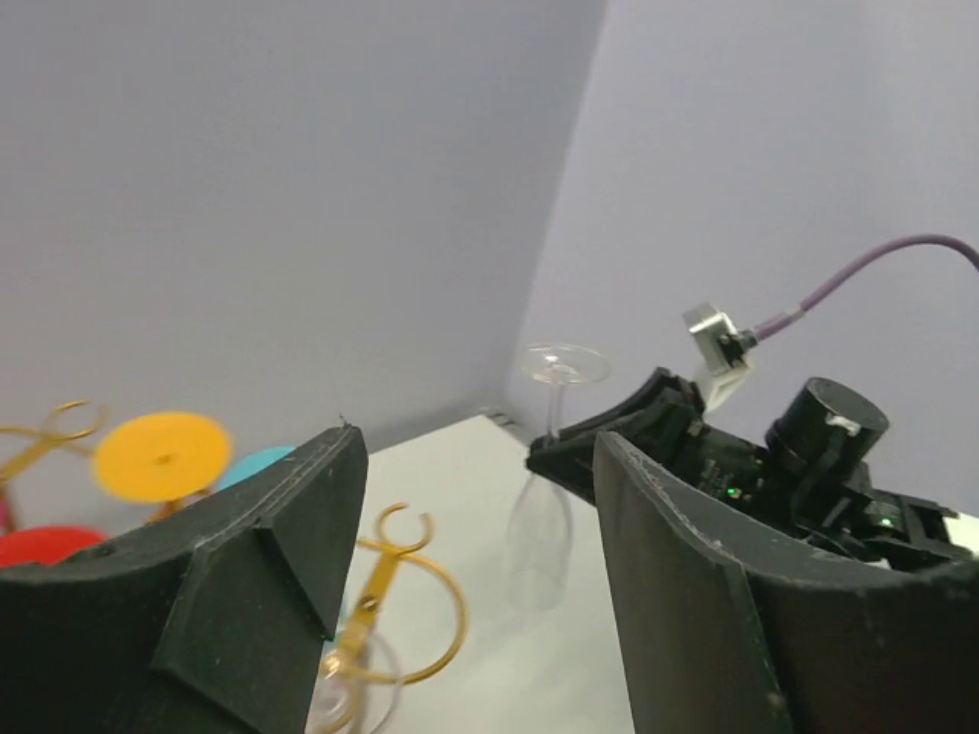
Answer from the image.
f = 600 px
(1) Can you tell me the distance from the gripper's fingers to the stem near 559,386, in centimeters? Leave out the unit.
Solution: 26.9
